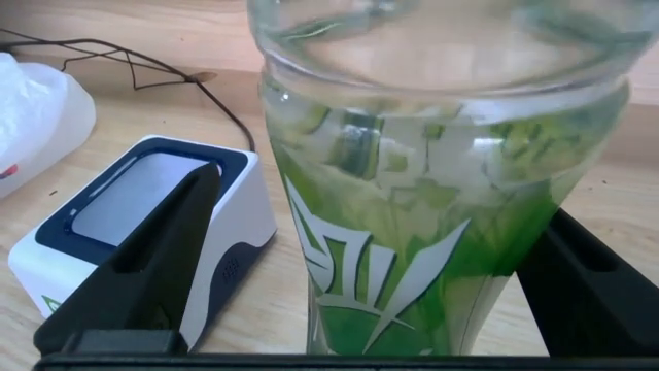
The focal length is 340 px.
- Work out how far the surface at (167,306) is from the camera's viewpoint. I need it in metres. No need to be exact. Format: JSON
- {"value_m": 0.08}
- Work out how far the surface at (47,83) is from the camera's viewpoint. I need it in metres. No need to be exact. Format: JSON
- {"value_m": 0.35}
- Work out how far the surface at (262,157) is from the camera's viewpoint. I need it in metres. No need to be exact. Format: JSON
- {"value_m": 0.35}
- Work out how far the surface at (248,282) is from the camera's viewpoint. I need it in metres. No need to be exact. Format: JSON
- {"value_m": 0.24}
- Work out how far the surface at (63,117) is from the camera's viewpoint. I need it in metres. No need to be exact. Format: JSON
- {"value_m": 0.34}
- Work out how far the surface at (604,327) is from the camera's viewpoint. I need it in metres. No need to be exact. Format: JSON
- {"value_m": 0.07}
